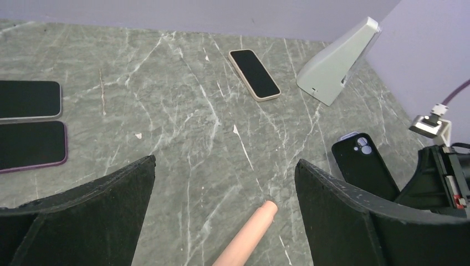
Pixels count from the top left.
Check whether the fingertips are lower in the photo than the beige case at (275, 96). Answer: Yes
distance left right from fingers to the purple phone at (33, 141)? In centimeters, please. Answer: Left: 27.5 cm
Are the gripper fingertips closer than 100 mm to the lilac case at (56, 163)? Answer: No
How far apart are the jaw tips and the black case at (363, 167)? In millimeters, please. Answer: 396 mm
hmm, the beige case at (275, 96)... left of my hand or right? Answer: Right
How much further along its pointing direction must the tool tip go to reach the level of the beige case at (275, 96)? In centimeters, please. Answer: 33.5 cm
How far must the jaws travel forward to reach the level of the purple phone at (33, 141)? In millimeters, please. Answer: 117 mm
